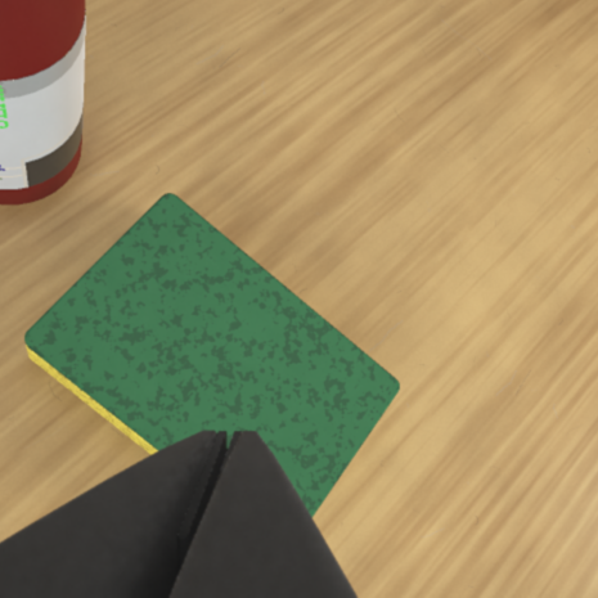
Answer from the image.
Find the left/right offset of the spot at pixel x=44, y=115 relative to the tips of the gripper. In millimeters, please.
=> 73 left
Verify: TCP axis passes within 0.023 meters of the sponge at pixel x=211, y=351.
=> nope
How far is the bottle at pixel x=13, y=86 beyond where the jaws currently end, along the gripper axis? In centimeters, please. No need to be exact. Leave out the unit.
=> 10
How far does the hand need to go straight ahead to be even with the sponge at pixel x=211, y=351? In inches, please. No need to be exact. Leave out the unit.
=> 5
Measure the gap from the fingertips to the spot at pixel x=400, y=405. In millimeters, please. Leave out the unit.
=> 192
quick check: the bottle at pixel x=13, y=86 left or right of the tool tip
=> left
